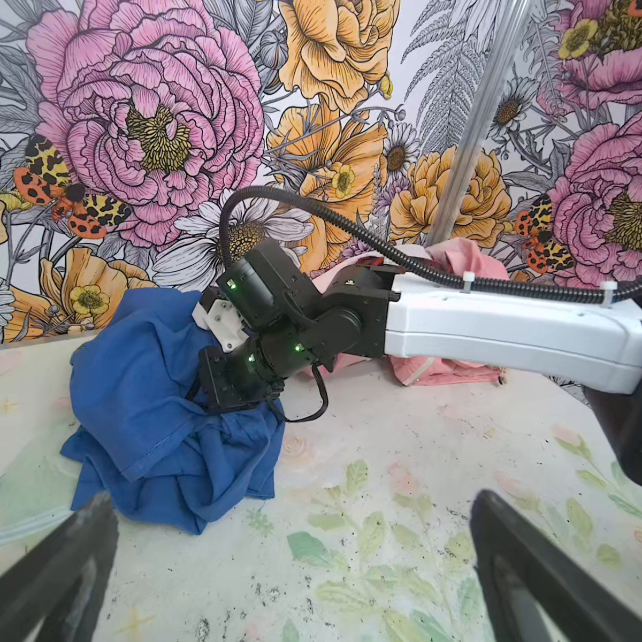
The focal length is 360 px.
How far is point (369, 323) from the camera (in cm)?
31.8
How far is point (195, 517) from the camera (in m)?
0.388
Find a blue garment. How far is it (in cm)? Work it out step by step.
Location: (178, 462)
Edge pixels: (71, 395), (283, 426)
Size in pixels = sqrt((283 - 71)^2 + (426 - 395)^2) = 214 px
True size: about 23.5 cm
Distance = focal length * true size / size in pixels = 360 * 23.5 / 214 = 39.5 cm
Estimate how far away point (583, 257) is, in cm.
72.7
